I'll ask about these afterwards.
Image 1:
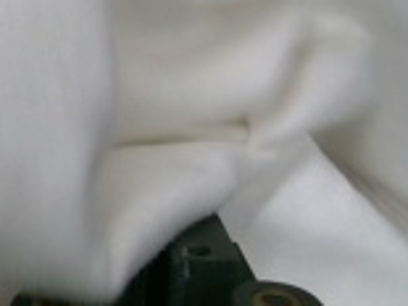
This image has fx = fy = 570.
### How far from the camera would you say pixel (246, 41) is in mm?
124 mm

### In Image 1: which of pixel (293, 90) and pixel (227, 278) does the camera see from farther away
Pixel (293, 90)

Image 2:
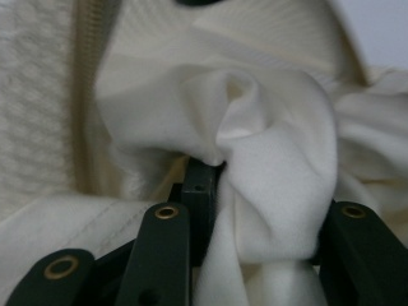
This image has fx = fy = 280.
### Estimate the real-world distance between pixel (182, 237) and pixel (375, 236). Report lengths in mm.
44 mm

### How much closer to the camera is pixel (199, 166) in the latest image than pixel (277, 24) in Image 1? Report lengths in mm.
39 mm

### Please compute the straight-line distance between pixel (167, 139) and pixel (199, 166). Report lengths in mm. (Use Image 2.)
14 mm

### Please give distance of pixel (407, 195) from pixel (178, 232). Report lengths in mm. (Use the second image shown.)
99 mm

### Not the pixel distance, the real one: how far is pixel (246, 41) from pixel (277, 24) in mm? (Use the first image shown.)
8 mm

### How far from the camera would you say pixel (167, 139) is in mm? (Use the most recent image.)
93 mm

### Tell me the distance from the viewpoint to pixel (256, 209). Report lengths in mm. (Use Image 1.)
111 mm

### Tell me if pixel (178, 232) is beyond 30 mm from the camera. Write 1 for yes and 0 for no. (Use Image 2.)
1

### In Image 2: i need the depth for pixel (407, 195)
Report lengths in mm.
109 mm

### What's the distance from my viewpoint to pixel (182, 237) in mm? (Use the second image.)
63 mm

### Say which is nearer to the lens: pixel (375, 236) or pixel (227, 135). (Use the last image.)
Pixel (375, 236)

